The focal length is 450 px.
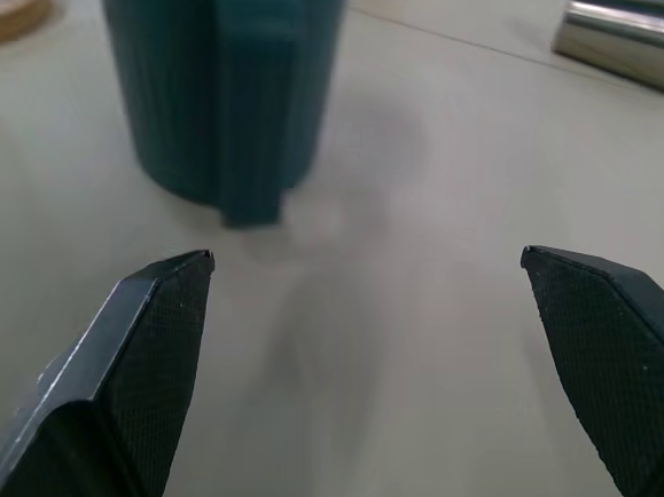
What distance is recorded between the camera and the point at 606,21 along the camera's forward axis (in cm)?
28.2

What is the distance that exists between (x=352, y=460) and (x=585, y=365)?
5.9cm

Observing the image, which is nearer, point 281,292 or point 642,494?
point 642,494

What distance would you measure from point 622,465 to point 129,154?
0.180 metres

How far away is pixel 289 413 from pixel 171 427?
4.6 cm

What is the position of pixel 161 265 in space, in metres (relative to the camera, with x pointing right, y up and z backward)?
(-0.033, -0.003, -0.086)

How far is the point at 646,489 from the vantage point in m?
0.065

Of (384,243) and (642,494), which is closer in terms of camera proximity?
(642,494)

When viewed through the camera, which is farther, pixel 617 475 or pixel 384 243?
pixel 384 243

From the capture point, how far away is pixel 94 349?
0.201ft

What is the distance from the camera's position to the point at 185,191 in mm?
159

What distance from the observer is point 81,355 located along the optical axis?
0.198 feet

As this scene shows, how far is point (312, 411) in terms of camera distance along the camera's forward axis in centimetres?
11.6

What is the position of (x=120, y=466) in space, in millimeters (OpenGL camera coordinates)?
(-29, -30, -61)

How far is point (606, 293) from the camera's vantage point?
0.074m

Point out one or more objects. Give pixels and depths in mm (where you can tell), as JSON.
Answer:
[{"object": "mug", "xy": [223, 81]}, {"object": "small metal cup", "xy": [629, 31], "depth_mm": 279}]

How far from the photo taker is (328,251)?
0.154 meters
